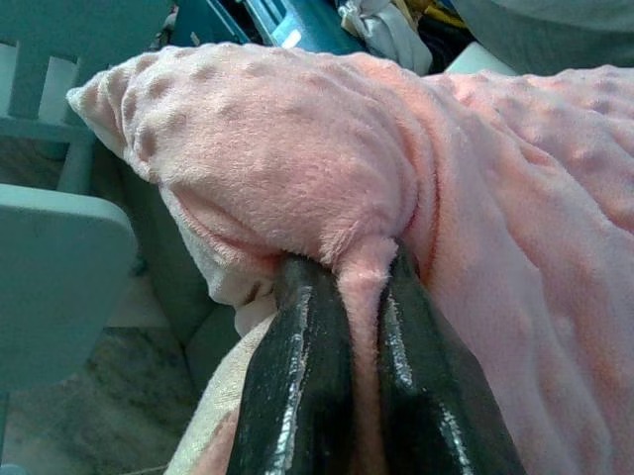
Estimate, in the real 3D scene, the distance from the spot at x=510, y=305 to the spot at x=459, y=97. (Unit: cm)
10.3 centimetres
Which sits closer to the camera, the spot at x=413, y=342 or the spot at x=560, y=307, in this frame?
The spot at x=413, y=342
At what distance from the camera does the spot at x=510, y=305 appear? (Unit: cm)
9.9 centimetres
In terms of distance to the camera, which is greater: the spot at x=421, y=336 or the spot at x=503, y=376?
The spot at x=503, y=376
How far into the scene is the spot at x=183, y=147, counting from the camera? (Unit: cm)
10.4 centimetres
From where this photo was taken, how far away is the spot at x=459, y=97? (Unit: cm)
16.8 centimetres
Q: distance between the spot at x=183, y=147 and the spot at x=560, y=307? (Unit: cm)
11.2 centimetres
